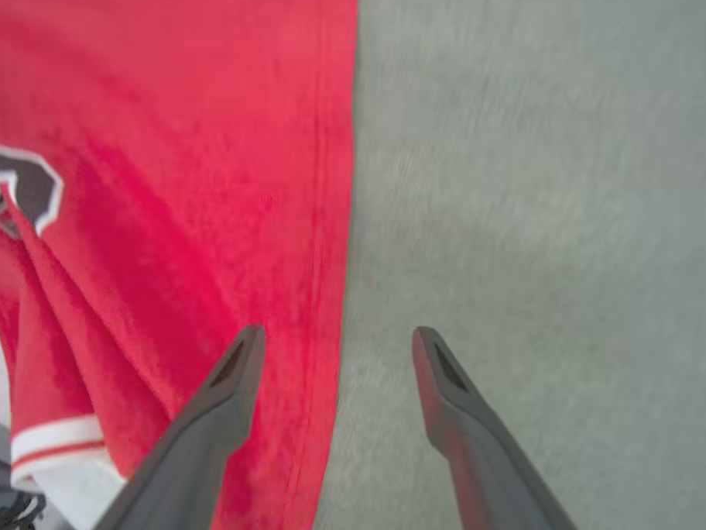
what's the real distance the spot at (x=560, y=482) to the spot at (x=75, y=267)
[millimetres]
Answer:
Around 229 mm.
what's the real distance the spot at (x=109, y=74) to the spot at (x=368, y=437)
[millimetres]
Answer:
Around 204 mm.
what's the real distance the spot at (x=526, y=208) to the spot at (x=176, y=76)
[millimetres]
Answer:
Around 168 mm.
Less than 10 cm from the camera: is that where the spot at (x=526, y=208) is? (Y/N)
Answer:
N
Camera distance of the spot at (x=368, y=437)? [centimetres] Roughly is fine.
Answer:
18 cm or so.
